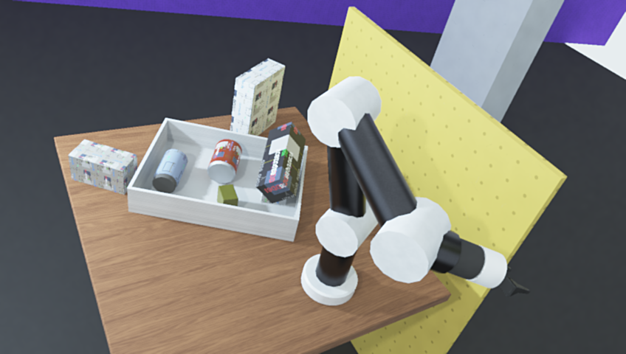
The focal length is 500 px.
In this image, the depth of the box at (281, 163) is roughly 1.19 m.
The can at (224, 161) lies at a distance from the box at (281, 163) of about 0.17 m.
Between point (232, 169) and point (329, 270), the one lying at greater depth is point (232, 169).
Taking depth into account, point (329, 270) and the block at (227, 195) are 0.33 m apart.
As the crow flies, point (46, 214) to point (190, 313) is 1.40 m.
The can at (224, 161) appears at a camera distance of 1.27 m.
